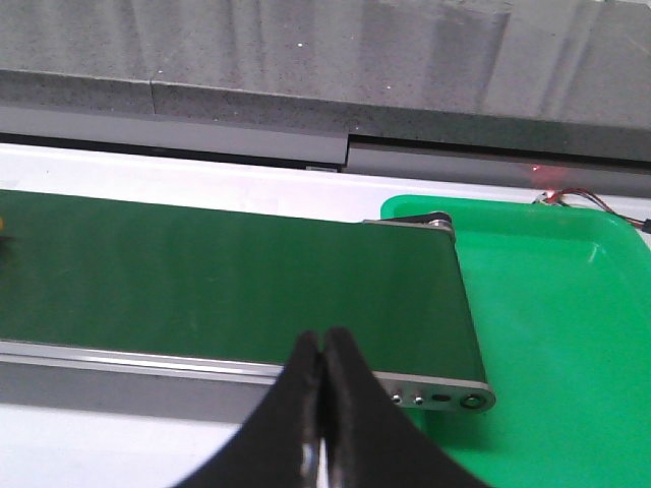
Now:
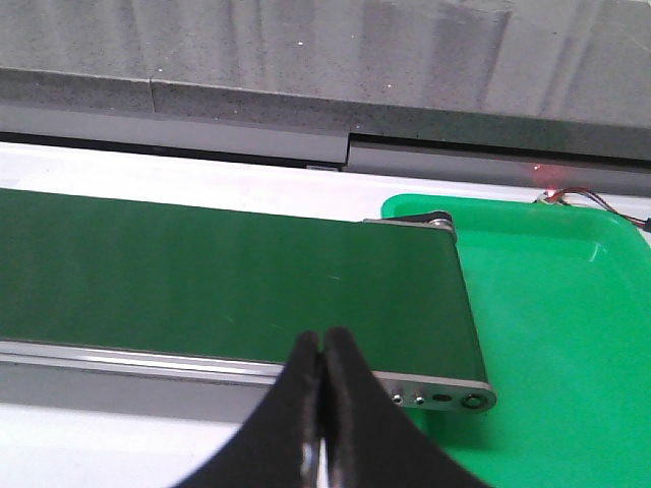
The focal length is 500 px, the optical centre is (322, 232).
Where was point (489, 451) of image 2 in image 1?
[488, 452]
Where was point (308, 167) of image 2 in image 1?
[308, 168]
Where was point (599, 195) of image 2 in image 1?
[598, 196]
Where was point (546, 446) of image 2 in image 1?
[545, 447]
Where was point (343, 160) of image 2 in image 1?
[342, 161]
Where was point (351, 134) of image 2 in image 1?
[350, 135]
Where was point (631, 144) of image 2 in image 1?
[629, 145]
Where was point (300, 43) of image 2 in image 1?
[300, 44]
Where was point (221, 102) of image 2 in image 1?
[220, 103]
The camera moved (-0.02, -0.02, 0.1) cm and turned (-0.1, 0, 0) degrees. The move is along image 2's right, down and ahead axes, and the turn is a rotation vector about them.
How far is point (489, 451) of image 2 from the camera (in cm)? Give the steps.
Match in image 1: (488, 452)
Lens distortion: small
Without the rotation = (488, 452) rotated by (0.1, 0, 0) degrees = (488, 451)
Disparity in x = 488 - 489 = -1 px, too small to triangulate
Depth by eye ≈ 34.4 cm
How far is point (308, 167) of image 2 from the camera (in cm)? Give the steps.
Match in image 1: (308, 168)
Lens distortion: small
Without the rotation = (308, 168) rotated by (0.1, 0, 0) degrees = (308, 167)
Disparity in x = 308 - 308 = 0 px, too small to triangulate
Depth by eye ≈ 61.9 cm
